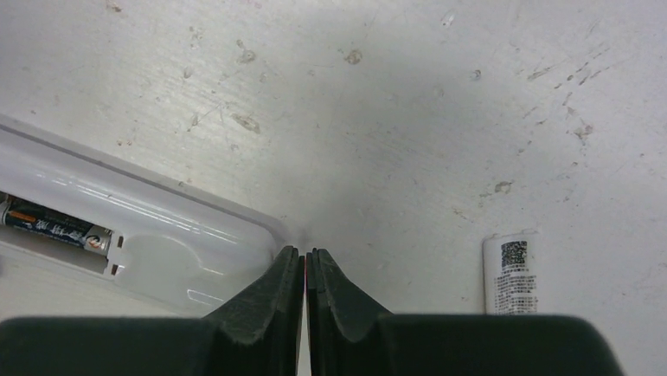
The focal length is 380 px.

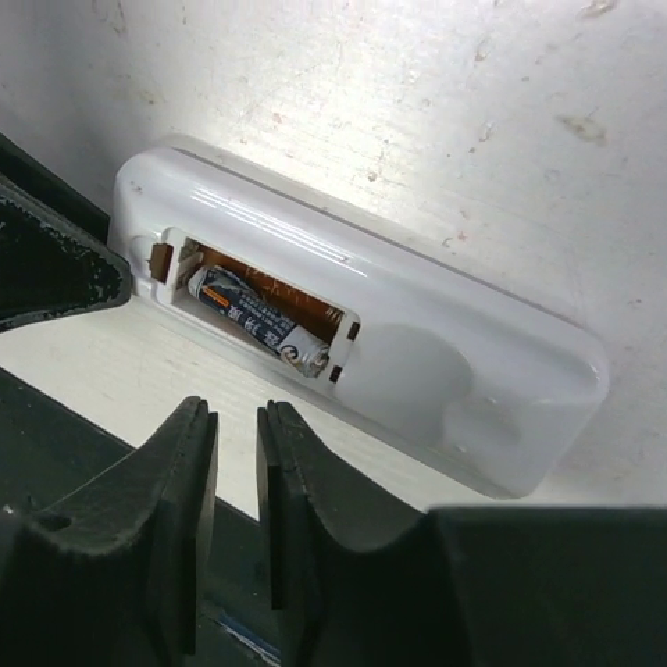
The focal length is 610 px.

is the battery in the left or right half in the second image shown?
left

